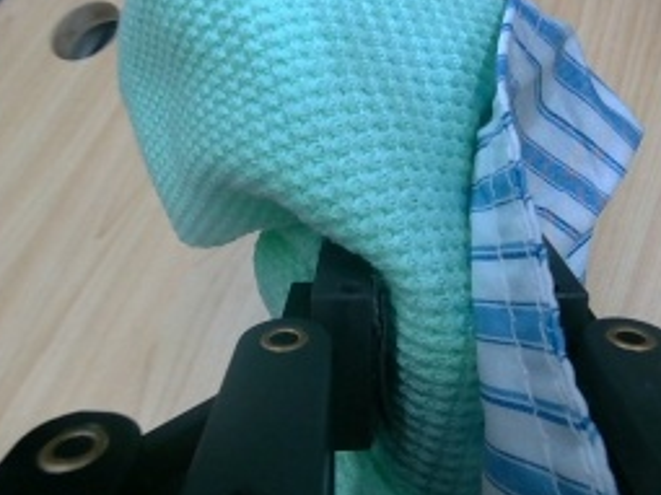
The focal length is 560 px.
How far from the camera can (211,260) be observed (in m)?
0.289

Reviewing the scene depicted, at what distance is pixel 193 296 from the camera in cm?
28.5

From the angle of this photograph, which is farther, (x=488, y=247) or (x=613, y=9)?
(x=613, y=9)

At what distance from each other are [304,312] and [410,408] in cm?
2.3

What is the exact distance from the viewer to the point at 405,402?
0.089m

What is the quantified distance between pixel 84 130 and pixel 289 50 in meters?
0.301

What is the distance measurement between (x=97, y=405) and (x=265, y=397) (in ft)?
0.786

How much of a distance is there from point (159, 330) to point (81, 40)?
8.50 inches

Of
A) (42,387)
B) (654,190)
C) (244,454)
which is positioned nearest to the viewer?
(244,454)

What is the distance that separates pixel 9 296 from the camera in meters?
0.313

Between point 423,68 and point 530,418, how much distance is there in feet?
0.174

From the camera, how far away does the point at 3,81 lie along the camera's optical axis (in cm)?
38.2

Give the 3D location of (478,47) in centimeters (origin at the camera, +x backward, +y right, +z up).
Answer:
(-8.8, 2.3, 3.2)

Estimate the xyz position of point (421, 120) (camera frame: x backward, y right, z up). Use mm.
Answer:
(-85, 14, 19)

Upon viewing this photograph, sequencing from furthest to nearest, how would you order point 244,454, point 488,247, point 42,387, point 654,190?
point 42,387 > point 654,190 > point 488,247 > point 244,454

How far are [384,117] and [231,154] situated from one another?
2.3cm

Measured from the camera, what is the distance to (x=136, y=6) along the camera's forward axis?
92 millimetres

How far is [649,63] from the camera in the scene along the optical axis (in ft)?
0.882

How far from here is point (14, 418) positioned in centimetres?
28.4

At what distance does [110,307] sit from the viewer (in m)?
0.295

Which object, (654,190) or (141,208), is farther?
(141,208)

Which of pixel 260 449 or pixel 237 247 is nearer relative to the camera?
pixel 260 449

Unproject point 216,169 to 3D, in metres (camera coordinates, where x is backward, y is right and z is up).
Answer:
(-0.090, -0.017, 0.012)
